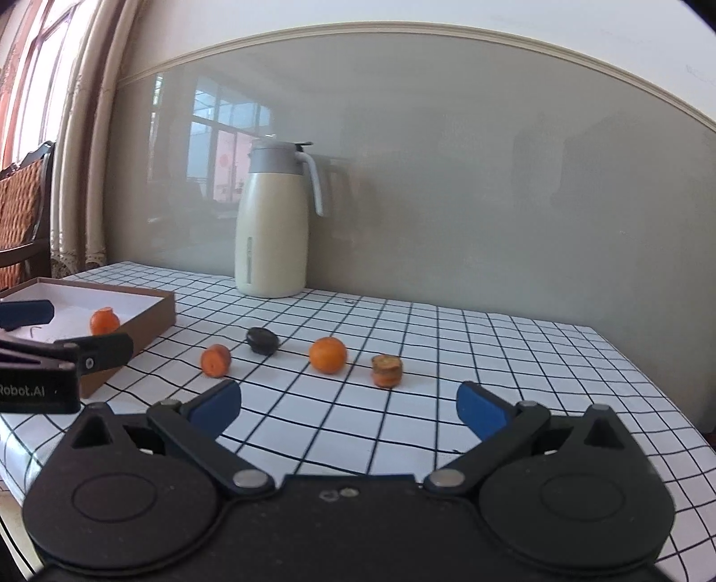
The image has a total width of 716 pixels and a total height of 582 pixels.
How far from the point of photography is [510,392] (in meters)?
0.32

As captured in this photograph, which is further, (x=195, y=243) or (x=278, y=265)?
(x=195, y=243)

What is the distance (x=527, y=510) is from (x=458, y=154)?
60.6 cm

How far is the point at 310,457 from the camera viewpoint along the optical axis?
221 millimetres

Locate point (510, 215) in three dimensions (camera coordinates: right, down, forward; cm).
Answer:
(29.2, -16.4, 54.5)

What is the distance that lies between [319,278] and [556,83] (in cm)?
63.2

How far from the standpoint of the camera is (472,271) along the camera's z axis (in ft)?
1.93

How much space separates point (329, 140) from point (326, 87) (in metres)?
0.12

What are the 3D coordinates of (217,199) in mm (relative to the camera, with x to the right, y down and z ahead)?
(-293, -234, 671)

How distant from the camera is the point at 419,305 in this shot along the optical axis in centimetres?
59.3

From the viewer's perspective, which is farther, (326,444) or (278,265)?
(278,265)

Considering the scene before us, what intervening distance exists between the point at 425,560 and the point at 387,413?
25.2cm

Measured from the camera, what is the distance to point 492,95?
491 mm

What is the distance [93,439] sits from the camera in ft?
0.21

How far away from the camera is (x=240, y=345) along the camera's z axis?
386mm

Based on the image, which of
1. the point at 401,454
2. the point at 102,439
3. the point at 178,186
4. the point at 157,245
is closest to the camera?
the point at 102,439

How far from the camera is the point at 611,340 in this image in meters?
0.54
